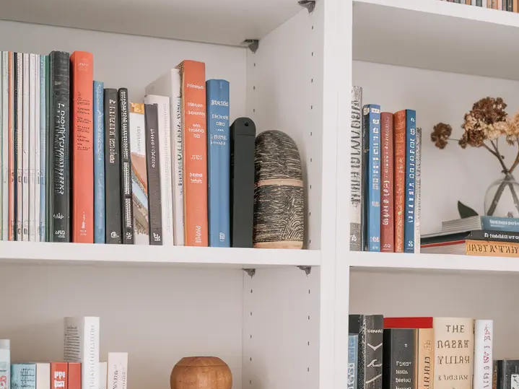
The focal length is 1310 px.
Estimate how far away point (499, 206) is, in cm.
187.4
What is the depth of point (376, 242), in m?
1.690
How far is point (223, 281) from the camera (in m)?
1.831
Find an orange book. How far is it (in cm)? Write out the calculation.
Position in the image: (82, 146)
Edges: (82, 50), (86, 243)
Apparent size = √((86 − 82)² + (243 − 50)²) = 193 px
Actual size ≈ 22.7 cm
Depth = focal length × actual size ÷ apparent size = 1310 × 22.7 ÷ 193 = 154.1 cm
